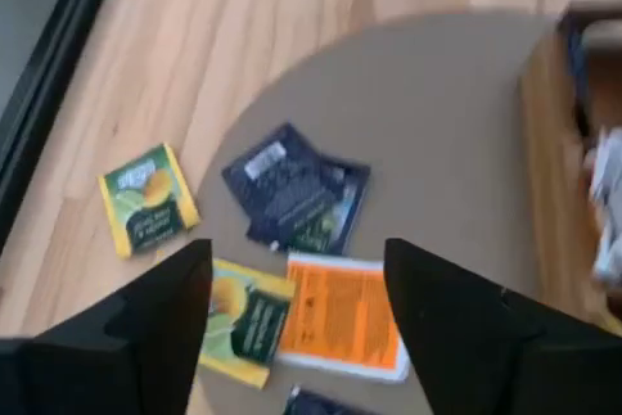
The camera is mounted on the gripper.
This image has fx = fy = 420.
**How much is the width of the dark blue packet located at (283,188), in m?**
0.064 meters

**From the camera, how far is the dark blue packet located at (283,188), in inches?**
11.3 inches

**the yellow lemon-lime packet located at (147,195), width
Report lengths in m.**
0.065 meters

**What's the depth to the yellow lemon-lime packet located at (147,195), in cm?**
31.2 centimeters

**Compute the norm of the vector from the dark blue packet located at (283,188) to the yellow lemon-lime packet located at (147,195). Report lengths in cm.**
10.4 centimeters

